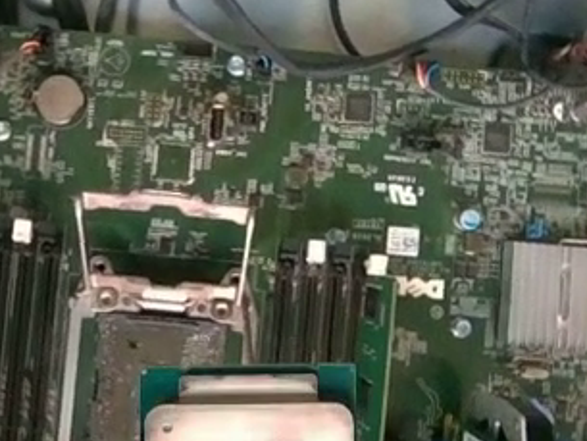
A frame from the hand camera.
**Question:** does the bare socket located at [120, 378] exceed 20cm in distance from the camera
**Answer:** Yes

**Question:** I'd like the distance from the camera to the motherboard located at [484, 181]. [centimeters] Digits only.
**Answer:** 32.4

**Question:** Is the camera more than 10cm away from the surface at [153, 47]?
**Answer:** Yes

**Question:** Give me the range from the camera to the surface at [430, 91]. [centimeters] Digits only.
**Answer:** 30.6

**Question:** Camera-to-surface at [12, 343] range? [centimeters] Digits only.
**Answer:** 29.7

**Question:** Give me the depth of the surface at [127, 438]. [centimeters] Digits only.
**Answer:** 30.2

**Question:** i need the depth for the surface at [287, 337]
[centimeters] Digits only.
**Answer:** 30.8

